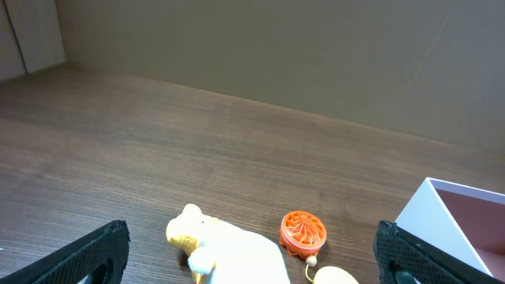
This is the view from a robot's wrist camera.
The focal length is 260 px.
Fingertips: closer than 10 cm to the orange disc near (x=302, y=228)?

no

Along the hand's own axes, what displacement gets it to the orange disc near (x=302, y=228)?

right by 5.6 cm, down by 14.2 cm and forward by 14.6 cm

